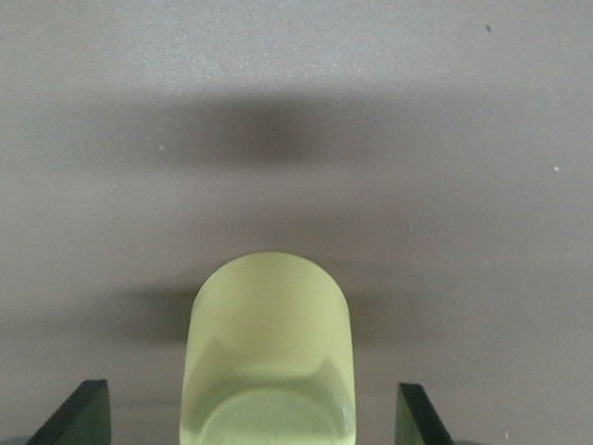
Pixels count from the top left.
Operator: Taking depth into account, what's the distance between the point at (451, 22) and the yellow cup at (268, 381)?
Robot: approximately 0.161 meters
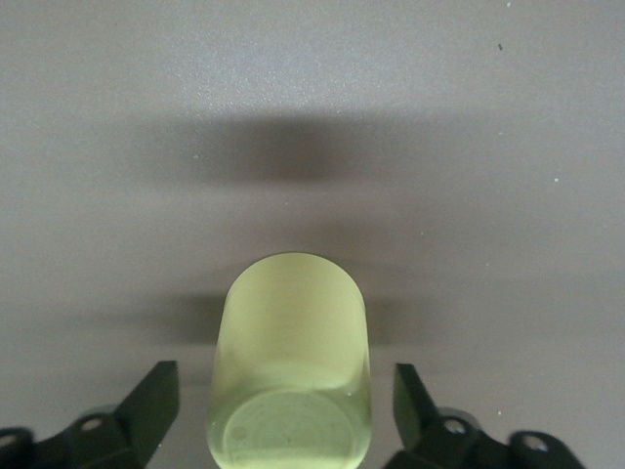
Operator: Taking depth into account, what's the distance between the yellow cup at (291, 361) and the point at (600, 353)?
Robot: approximately 0.194 meters
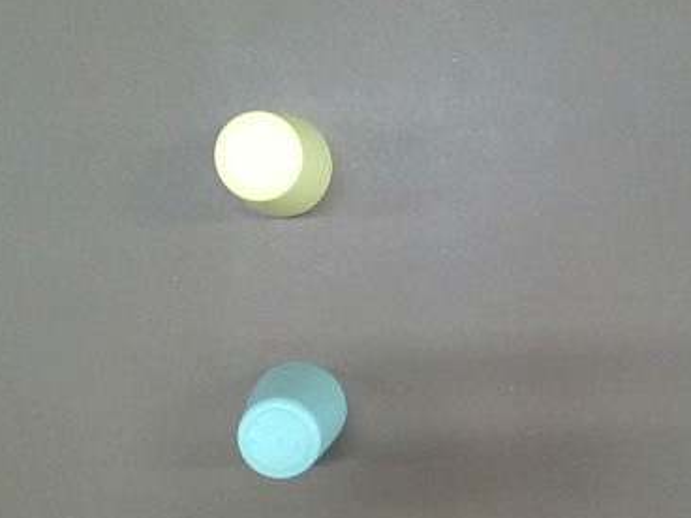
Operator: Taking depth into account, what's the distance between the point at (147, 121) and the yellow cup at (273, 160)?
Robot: approximately 0.147 meters
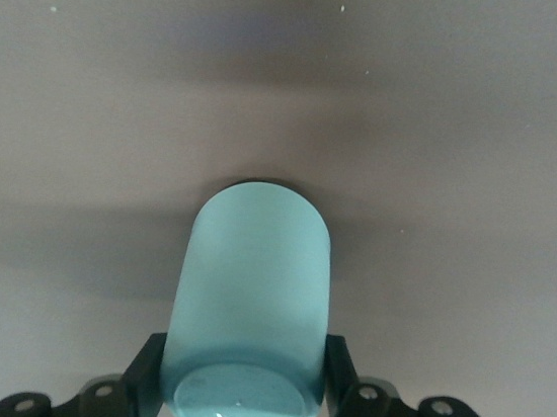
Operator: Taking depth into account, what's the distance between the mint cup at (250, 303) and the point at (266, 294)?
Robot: approximately 0.006 meters
